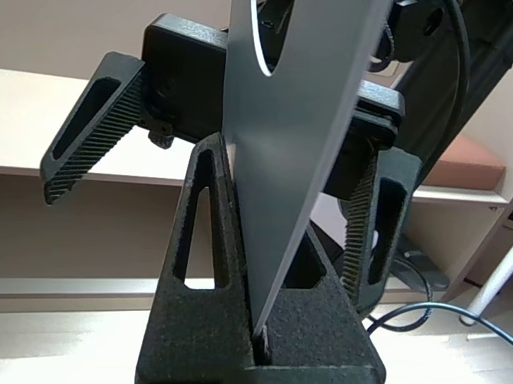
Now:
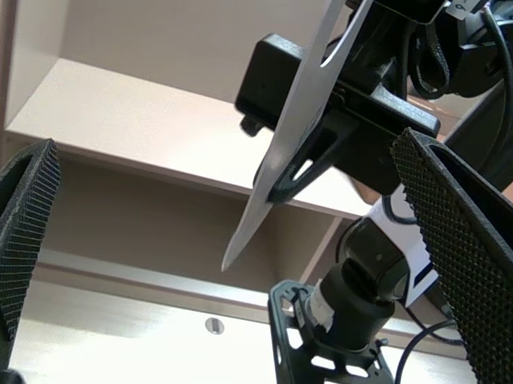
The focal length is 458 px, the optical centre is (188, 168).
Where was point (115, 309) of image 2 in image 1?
[53, 328]
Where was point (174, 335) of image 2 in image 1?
[121, 341]
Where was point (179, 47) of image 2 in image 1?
[79, 35]
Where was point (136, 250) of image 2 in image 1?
[67, 259]
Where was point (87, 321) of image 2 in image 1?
[24, 348]
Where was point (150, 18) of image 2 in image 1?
[41, 7]
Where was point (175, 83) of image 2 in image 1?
[81, 74]
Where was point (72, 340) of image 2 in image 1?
[10, 373]
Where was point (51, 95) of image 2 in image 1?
out of view
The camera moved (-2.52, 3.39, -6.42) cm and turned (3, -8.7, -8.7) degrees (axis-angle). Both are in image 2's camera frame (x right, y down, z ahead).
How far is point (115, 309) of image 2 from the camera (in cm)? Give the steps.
In image 1: (53, 328)
Lens distortion: small
Corrected for the turn = (53, 328) rotated by (-3, 8.7, 8.7) degrees = (100, 332)
Parallax in y = 332 - 309 = 23 px
Pixels from centre = 332 - 168 = 164 px
Depth = (focal length * move down - pixels from centre * move ahead) / parallax = (458 * 3.39 - 164 * (-6.42)) / 23 = (1552.62 - (-1052.88)) / 23 = 2605.5 / 23 = 113.3 cm
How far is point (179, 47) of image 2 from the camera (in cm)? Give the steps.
In image 1: (79, 35)
Lens distortion: small
Corrected for the turn = (79, 35) rotated by (-3, 8.7, 8.7) degrees = (170, 54)
Parallax in x = 170 - 179 = -9 px, too small to triangulate
Depth by eye: about 132.7 cm
